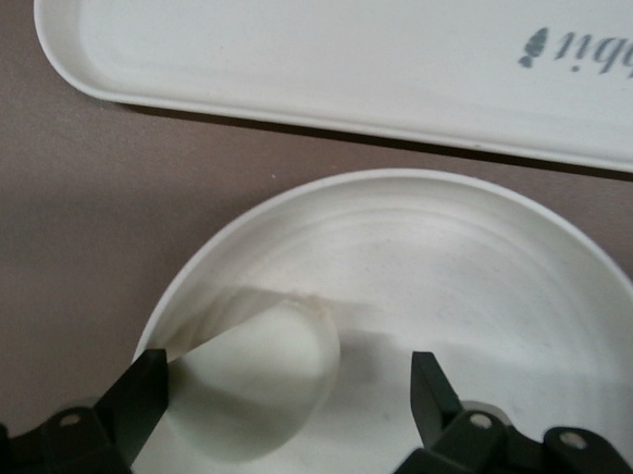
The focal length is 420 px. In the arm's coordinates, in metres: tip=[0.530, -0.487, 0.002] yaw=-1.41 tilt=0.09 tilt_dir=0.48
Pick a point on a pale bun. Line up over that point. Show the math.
Pale bun: at (259, 388)
Where the gripper would land: (289, 377)
Error right in the picture ≈ -0.007 m
Error up in the picture ≈ 0.005 m (as if seen from straight overhead; perspective puts the point's pixel below the landing spot)
Picture right, in the arm's axes = (cos(yaw), sin(yaw)) = (cos(-1.41), sin(-1.41)) = (0.160, -0.987)
Picture up, in the arm's axes = (-sin(yaw), cos(yaw)) = (0.987, 0.160)
Move = error right × picture right + error up × picture up = -0.007 × (0.160, -0.987) + 0.005 × (0.987, 0.160) = (0.004, 0.008) m
Target = tip + move = (0.530, -0.487) + (0.004, 0.008) = (0.534, -0.479) m
Length of the move = √(0.004² + 0.008²) = 0.009 m
Lined up to begin with (within 0.02 m)? 0.009 < 0.02, so yes
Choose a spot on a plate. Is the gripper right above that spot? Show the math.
Plate: at (486, 279)
Where the gripper would land: (289, 377)
Error right in the picture ≈ 0.079 m
Error up in the picture ≈ 0.036 m
Picture right, in the arm's axes = (cos(yaw), sin(yaw)) = (cos(-1.41), sin(-1.41)) = (0.160, -0.987)
Picture up, in the arm's axes = (-sin(yaw), cos(yaw)) = (0.987, 0.160)
Move = error right × picture right + error up × picture up = 0.079 × (0.160, -0.987) + 0.036 × (0.987, 0.160) = (0.048, -0.072) m
Target = tip + move = (0.530, -0.487) + (0.048, -0.072) = (0.578, -0.559) m
Length of the move = √(0.048² + (-0.072)²) = 0.087 m
Lined up (within 0.02 m)? 0.087 ≥ 0.02, so no
